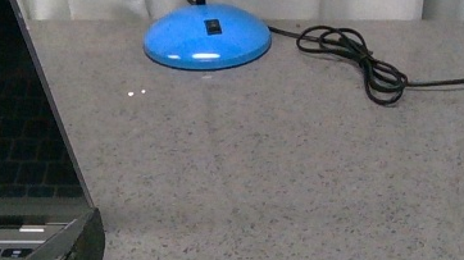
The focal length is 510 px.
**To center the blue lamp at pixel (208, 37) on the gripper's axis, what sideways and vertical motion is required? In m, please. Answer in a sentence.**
The in-plane displacement from the gripper axis to the blue lamp at pixel (208, 37) amounts to 0.067m to the left and 0.136m down.

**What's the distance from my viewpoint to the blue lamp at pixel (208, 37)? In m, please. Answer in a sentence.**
The distance between the lens and the blue lamp at pixel (208, 37) is 0.534m.

